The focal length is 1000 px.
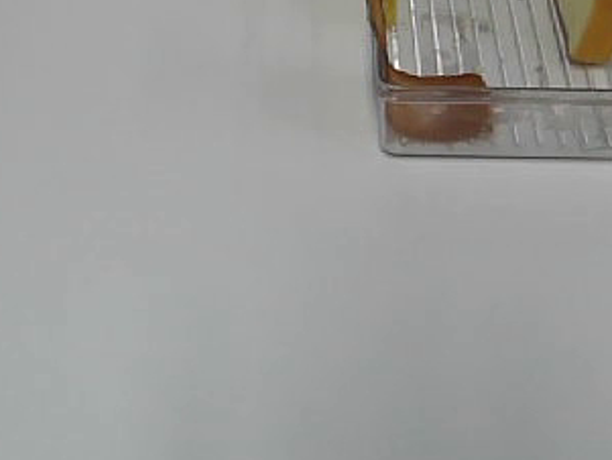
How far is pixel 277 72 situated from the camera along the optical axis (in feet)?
1.686

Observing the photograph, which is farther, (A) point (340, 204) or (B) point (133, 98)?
(B) point (133, 98)

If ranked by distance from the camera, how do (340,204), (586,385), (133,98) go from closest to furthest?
(586,385) < (340,204) < (133,98)

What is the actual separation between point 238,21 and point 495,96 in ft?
0.517

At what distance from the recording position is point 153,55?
51.8 centimetres

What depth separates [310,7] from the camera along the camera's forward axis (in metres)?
0.546

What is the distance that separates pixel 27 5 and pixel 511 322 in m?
0.307

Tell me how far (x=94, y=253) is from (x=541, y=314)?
0.194 metres

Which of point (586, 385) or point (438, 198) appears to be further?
point (438, 198)

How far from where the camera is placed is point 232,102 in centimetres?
49.8

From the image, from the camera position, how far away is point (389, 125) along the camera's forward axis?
0.473 m

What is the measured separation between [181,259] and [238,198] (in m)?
0.043

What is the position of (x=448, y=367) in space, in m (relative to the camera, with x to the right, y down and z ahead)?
(0.058, 0.055, 0.411)

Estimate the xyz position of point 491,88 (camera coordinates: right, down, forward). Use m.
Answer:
(0.083, -0.064, 0.450)

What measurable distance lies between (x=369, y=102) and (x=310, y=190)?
66 millimetres

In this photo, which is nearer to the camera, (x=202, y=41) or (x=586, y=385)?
(x=586, y=385)

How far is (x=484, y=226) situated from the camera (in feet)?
1.499

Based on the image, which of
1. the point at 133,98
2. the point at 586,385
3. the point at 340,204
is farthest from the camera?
the point at 133,98

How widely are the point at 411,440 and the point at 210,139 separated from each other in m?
0.178

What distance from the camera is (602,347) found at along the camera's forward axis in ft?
1.378

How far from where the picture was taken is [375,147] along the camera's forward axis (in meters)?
0.484

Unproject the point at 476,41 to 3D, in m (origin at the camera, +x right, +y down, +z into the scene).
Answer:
(0.091, -0.101, 0.534)

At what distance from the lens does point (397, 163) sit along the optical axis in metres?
0.478
